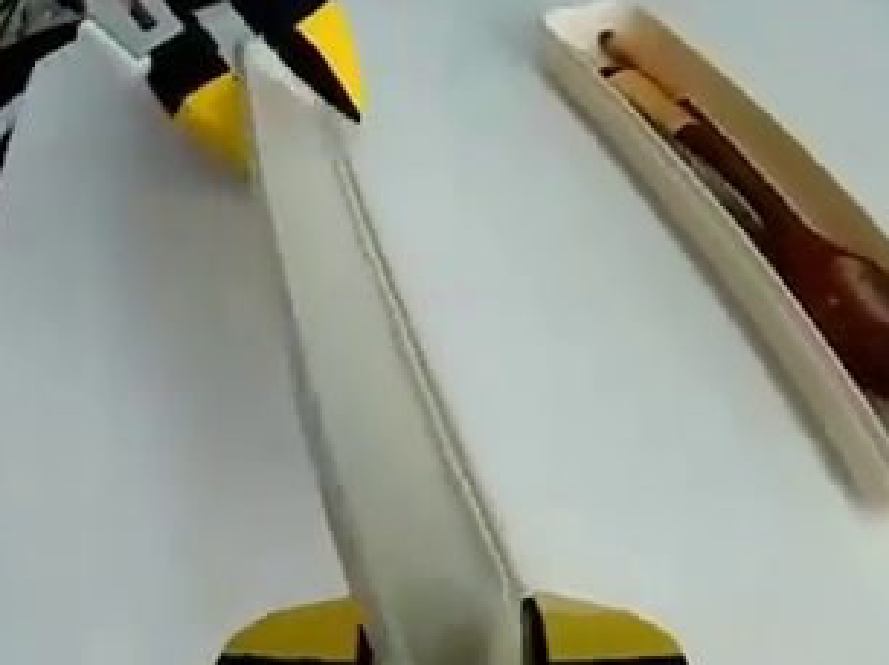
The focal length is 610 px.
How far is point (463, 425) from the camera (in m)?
0.17
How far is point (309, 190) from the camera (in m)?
0.20
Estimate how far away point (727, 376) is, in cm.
16.4
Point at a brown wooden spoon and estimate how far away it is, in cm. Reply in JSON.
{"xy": [867, 317], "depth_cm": 14.3}
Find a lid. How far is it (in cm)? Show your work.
Pixel: (379, 358)
Edges: (301, 412), (424, 367)
Apparent size = sqrt((424 - 301)^2 + (412 - 367)^2) = 131 px
True size: about 3.5 cm
Distance = focal length * true size / apparent size = 610 * 3.5 / 131 = 16.3 cm
